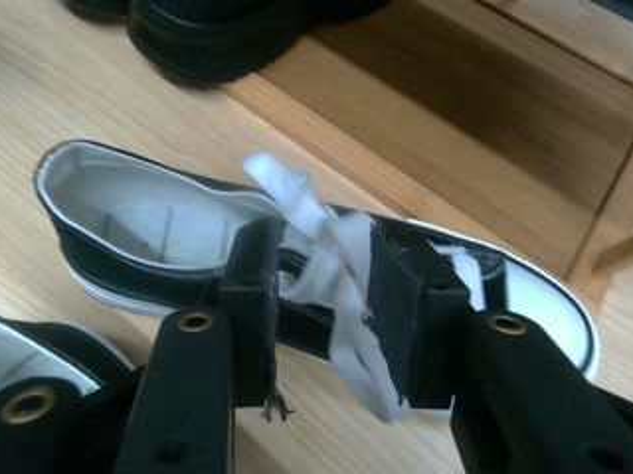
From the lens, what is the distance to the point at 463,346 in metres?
0.074

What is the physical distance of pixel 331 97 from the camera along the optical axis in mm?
286

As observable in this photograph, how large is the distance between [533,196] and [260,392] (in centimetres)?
24.9

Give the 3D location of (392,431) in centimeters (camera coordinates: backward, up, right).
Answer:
(-20.7, -9.2, 3.6)

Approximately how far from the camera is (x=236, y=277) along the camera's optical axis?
0.255ft

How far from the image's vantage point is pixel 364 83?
29.7 cm

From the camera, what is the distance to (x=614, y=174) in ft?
0.966

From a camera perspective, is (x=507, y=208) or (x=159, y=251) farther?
(x=507, y=208)

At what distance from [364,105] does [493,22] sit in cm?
14.5

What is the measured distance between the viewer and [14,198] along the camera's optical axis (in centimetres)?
22.3

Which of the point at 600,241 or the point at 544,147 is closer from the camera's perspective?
the point at 600,241

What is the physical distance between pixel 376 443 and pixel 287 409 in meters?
0.046

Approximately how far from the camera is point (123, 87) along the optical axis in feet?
0.877

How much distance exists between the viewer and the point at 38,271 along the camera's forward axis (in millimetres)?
208

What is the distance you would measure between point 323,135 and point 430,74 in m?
0.100

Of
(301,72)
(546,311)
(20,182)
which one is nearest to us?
(546,311)

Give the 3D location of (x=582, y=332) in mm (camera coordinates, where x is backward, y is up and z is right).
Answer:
(-194, -41, 114)

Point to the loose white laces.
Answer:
[329,269]
